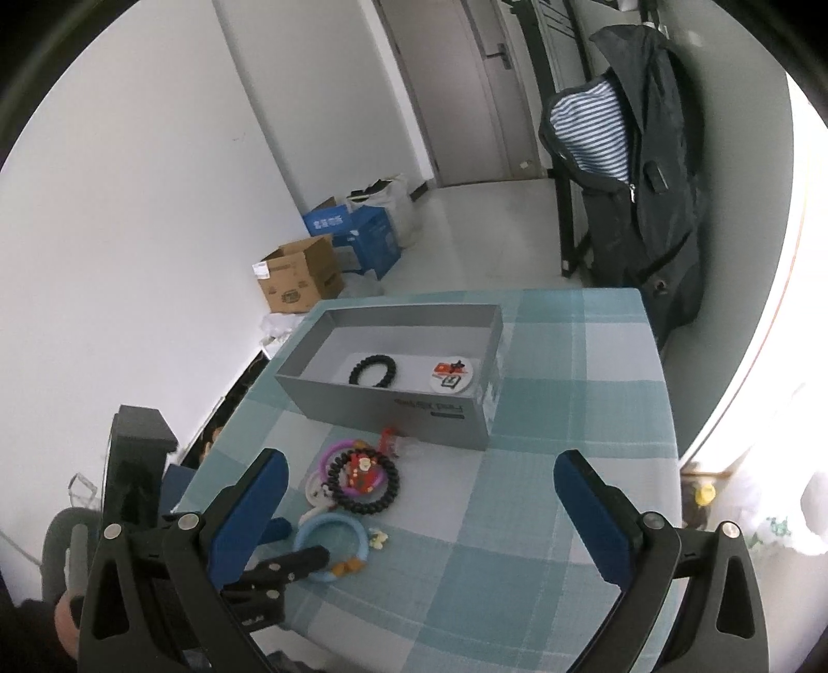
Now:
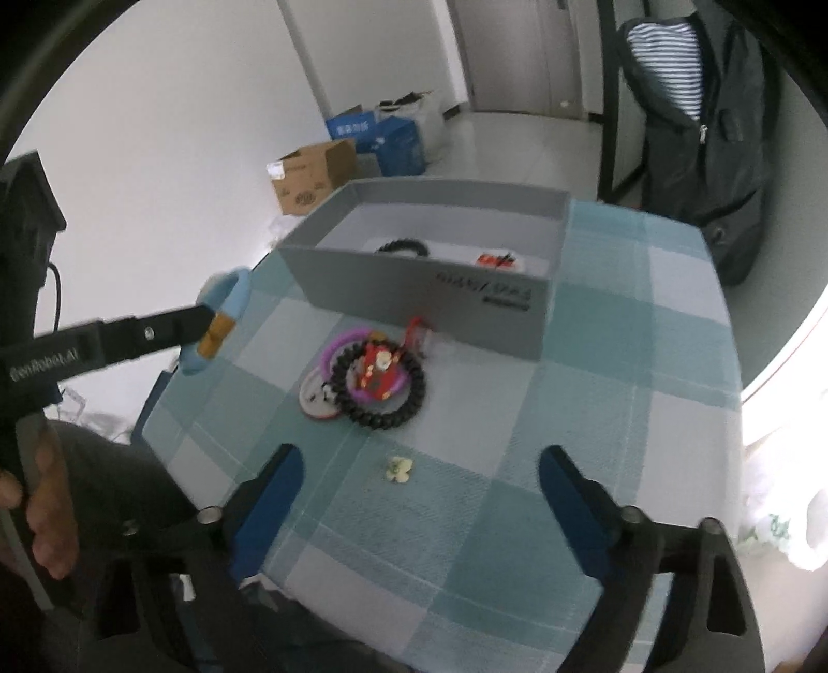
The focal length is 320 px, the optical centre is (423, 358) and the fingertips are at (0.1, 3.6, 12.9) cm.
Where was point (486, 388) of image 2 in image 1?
[446, 476]
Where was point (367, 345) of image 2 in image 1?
[351, 453]
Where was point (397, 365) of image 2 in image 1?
[375, 466]
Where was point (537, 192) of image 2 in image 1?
[475, 307]
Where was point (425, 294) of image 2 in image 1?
[391, 411]
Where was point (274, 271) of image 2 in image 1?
[272, 388]
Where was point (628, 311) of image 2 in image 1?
[565, 392]
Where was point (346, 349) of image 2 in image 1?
[337, 457]
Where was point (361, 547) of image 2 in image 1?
[364, 601]
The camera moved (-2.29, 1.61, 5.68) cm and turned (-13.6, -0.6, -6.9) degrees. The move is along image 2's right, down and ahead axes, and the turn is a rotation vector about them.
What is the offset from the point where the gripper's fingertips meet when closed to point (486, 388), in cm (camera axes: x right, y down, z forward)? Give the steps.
In image 1: (446, 476)
Lens distortion: small
Without the rotation = (446, 476) rotated by (13.6, 0.6, 6.9) degrees = (439, 397)
Shift in x = 439 − 486 = -47 px
Pixels from centre = 439 − 423 = 16 px
Depth = (focal length × move right − pixels from centre × move ahead) / shift = (320 × (-2.29) − 16 × 5.68) / (-47) = (-732.8 − 90.88) / (-47) = -823.68 / (-47) = 17.5 cm
Right of the camera = (x − centre x) × depth / focal length = (486 − 423) × 17.5 / 320 = 3.4 cm
Down from the camera = (y − centre y) × depth / focal length = (388 − 358) × 17.5 / 320 = 1.6 cm
From the fingertips = (right, down, depth) − fingertips = (3.4, 1.6, 17.5) − (0.1, 3.6, 12.9) = (3.3, -2.0, 4.6) cm
Would the fingertips close on that exact spot? no
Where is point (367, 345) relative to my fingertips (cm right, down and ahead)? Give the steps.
In image 1: (351, 453)
Lens distortion: too large to triangulate
Depth ≈ 17.4 cm
Right of the camera = (x − centre x) × depth / focal length = (367 − 423) × 17.4 / 320 = -3.0 cm
Down from the camera = (y − centre y) × depth / focal length = (345 − 358) × 17.4 / 320 = -0.7 cm
From the fingertips = (right, down, depth) − fingertips = (-3.0, -0.7, 17.4) − (0.1, 3.6, 12.9) = (-3.1, -4.3, 4.5) cm
Would the fingertips close on that exact spot? no
